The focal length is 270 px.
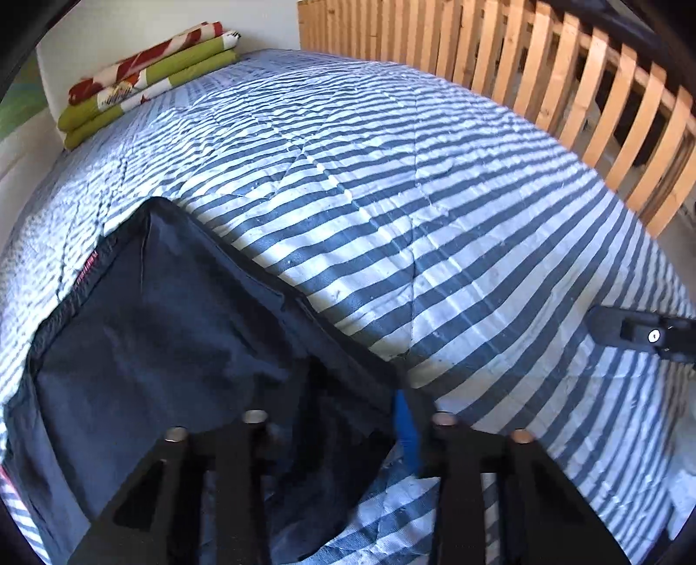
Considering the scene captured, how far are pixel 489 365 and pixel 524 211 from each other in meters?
0.142

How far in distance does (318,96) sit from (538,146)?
32.4 centimetres

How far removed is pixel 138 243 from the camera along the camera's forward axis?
0.532ft

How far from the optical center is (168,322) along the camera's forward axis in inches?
5.04

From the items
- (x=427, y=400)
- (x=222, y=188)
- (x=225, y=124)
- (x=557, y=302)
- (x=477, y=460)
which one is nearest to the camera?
(x=477, y=460)

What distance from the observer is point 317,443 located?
0.321 ft

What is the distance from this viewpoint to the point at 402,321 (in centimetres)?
12.9

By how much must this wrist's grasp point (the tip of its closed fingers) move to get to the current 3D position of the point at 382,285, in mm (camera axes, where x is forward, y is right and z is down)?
(10, 18, -40)

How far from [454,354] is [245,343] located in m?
0.100

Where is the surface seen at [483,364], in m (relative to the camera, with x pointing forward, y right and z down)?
(0.117, 0.065, 0.034)

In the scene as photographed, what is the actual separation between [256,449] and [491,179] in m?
0.251

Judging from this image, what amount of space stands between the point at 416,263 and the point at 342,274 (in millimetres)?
43

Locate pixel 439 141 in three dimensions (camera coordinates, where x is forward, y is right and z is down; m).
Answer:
(0.231, 0.092, -0.156)

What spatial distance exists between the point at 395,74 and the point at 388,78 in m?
0.051

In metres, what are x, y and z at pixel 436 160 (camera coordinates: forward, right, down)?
(0.211, 0.078, -0.121)

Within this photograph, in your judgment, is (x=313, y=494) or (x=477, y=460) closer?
(x=477, y=460)

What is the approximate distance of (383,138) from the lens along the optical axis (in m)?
0.230

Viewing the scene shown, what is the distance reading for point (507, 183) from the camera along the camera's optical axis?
19.8cm

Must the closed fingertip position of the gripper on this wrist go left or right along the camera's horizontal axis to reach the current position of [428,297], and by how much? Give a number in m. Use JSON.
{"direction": "right", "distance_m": 0.042}

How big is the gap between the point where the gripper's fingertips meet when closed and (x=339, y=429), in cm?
3.6

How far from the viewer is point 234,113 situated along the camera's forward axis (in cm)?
30.2

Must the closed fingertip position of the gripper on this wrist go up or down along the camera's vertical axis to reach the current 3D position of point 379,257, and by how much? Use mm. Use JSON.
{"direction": "up", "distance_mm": 56}

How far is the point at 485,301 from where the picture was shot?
13.5cm

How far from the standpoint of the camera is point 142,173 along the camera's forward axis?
23.1 centimetres

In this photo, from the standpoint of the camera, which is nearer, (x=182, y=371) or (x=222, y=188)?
(x=182, y=371)

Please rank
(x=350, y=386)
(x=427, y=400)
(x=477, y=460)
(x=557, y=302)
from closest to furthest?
(x=477, y=460) → (x=427, y=400) → (x=350, y=386) → (x=557, y=302)
